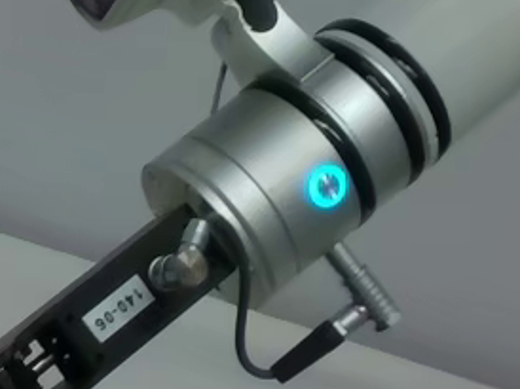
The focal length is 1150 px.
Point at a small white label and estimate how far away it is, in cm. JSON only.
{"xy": [120, 308], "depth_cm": 39.5}
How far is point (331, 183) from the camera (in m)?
0.413
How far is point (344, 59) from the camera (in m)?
0.434
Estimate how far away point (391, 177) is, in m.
0.424
